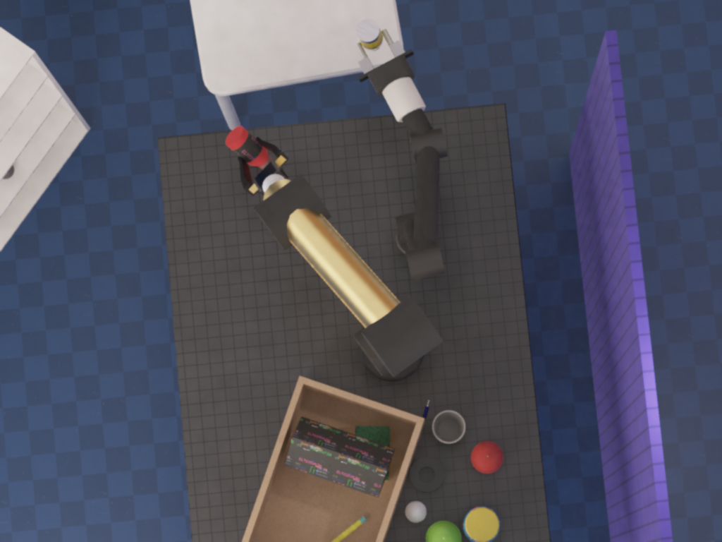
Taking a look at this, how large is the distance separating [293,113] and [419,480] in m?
1.219

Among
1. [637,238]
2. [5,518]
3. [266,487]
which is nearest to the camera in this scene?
[637,238]

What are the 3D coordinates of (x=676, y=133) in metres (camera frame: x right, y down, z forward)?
(0.735, -0.319, 5.992)

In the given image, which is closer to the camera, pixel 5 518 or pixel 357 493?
pixel 357 493

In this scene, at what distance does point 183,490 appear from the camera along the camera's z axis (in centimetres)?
591.9

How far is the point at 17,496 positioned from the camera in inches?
233.38

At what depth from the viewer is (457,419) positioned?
5124 mm

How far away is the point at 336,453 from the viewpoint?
16.479 ft

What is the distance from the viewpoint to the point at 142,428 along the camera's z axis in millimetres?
5940

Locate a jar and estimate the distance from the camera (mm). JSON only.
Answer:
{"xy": [481, 524], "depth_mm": 5011}

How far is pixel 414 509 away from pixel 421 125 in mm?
766

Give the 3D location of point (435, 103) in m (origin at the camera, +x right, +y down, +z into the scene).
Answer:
(0.174, -0.392, 6.018)

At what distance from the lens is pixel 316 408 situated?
517.3 centimetres

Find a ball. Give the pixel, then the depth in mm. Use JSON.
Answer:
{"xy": [415, 512], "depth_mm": 5101}

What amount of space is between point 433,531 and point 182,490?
3.299ft

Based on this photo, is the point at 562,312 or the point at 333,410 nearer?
the point at 333,410

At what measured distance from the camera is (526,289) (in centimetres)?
595.5

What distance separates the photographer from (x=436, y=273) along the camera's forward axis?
479.1 centimetres

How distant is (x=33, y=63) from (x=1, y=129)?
157 mm
